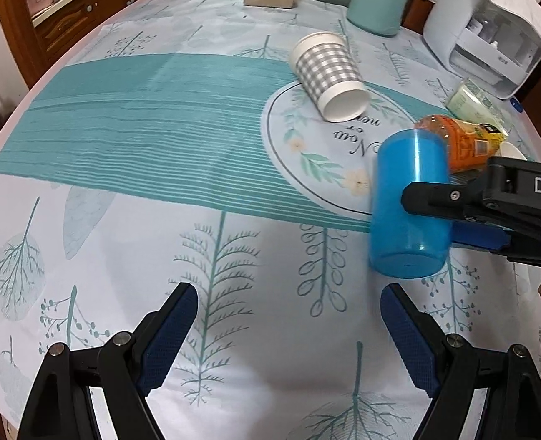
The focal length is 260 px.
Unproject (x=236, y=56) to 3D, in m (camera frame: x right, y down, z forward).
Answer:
(-0.047, -0.214, 0.287)

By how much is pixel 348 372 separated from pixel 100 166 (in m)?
0.27

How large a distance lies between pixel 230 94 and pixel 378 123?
0.17m

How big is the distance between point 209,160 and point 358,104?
0.15m

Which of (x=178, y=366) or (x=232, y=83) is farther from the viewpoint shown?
(x=232, y=83)

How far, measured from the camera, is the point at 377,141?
24.4 cm

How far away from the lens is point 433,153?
0.15 m

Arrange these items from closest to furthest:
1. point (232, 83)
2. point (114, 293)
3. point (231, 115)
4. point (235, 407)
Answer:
1. point (235, 407)
2. point (114, 293)
3. point (231, 115)
4. point (232, 83)

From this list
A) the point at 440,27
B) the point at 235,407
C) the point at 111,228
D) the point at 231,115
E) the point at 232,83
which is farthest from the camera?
the point at 440,27

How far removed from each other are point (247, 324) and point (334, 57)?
24.5 centimetres

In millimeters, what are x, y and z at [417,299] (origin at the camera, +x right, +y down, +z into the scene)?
(120, 66, 179)

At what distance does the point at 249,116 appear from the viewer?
240 mm

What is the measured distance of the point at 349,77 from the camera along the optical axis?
20.4cm

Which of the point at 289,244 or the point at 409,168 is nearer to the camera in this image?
the point at 409,168

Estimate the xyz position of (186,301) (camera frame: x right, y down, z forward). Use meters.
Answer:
(-0.037, 0.035, 0.104)

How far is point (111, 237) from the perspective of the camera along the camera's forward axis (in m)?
0.18

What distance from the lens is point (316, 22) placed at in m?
0.37

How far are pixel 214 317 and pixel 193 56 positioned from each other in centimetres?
31.7

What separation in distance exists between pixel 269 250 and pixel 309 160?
0.09 metres

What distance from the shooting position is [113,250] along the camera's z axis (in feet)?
0.57

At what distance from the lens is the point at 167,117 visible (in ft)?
0.76

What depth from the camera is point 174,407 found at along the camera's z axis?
132mm

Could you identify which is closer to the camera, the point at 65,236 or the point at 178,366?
the point at 178,366
